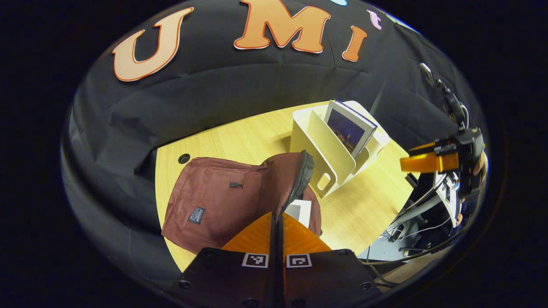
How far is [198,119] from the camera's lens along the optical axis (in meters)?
0.511

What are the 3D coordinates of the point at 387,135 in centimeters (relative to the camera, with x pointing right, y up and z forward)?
(41.4, 7.9, 39.7)

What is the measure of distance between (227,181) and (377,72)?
3.739ft

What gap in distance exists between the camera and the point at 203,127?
0.566 m

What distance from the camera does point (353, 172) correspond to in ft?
1.540

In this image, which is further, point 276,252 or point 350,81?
point 350,81

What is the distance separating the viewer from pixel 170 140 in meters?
0.526

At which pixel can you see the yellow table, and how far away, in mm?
(367, 205), 392 mm

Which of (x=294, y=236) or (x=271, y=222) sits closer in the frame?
(x=294, y=236)

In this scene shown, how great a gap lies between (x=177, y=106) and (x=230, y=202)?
421 mm

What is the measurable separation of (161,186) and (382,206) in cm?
83.1

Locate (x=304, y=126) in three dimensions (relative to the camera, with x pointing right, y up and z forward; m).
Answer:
(0.106, 0.112, 0.489)

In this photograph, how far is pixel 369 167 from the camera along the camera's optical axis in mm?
505

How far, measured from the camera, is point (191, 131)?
546mm

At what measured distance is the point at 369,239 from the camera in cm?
30.2

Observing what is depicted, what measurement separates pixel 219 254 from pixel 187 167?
1.127 ft

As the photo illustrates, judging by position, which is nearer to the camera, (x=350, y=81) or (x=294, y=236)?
(x=294, y=236)

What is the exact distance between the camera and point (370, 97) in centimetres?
86.7
